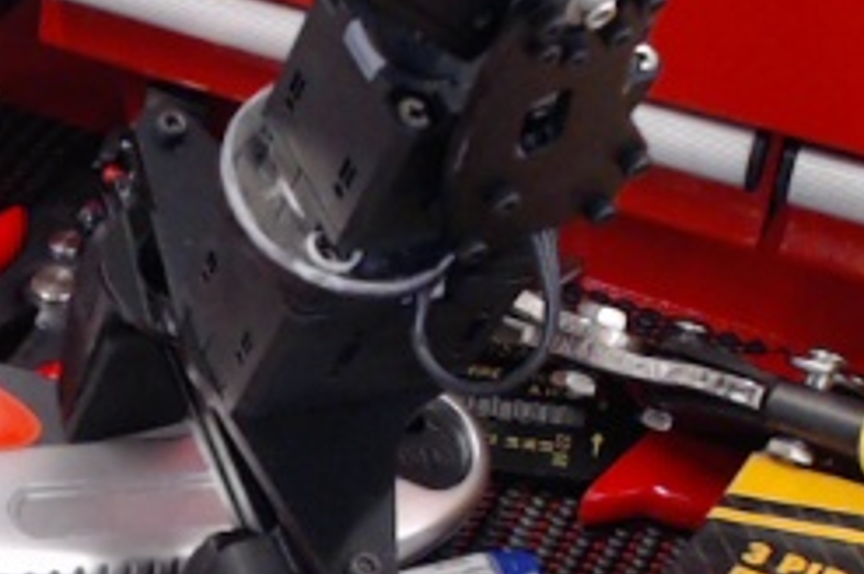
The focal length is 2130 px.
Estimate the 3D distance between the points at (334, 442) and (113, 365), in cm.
6.6
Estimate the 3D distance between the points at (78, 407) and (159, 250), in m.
0.046
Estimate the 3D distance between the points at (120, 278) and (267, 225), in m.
0.071
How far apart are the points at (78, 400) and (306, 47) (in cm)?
12.5
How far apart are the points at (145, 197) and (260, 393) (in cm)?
5.6
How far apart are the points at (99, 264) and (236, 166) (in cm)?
6.9
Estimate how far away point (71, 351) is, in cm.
40.2
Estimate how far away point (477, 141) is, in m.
0.279
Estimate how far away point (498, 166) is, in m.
0.289
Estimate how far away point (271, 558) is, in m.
0.356
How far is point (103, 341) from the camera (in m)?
0.394
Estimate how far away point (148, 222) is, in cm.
37.9
